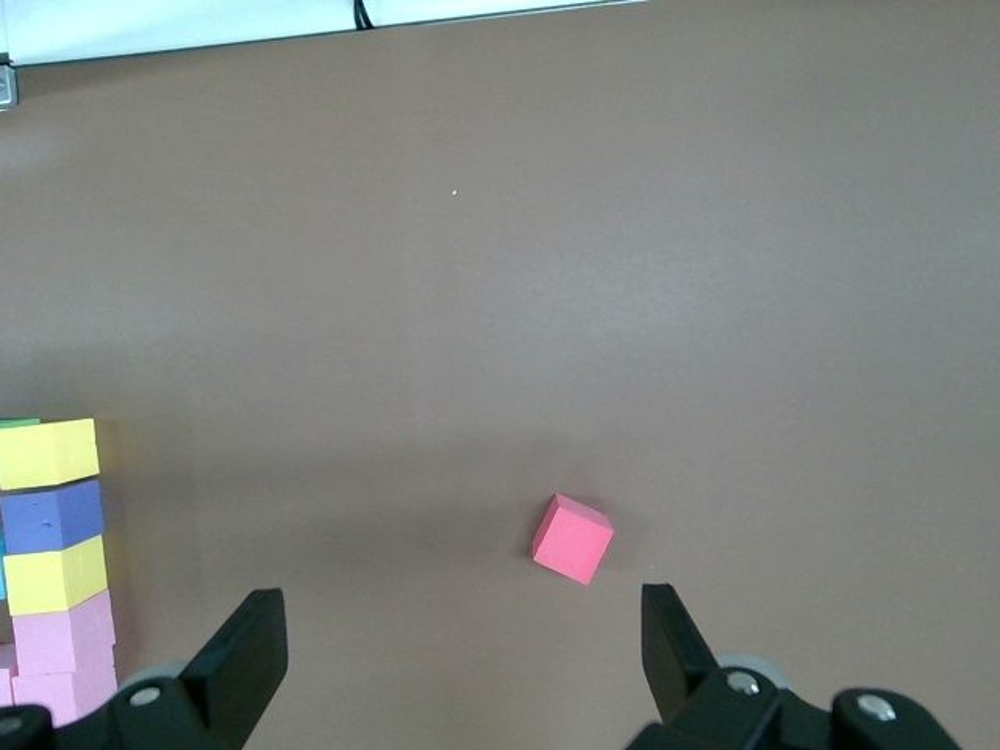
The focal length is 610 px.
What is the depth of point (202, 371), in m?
0.655
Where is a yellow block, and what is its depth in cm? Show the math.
Position in the image: (47, 582)
Endpoints: (51, 552), (63, 610)
Size in pixels = √((63 - 51)² + (610 - 552)²) = 59 px
Actual size ≈ 6.1 cm
Depth = focal length · actual size / size in pixels = 610 · 6.1 / 59 = 63.1 cm
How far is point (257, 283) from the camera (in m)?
0.649
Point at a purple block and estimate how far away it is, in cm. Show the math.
Position in the image: (57, 519)
Endpoints: (47, 489), (58, 550)
Size in pixels = √((58 - 47)² + (550 - 489)²) = 62 px
Actual size ≈ 6.3 cm
Depth = focal length · actual size / size in pixels = 610 · 6.3 / 62 = 62.0 cm
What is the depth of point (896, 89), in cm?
61.0
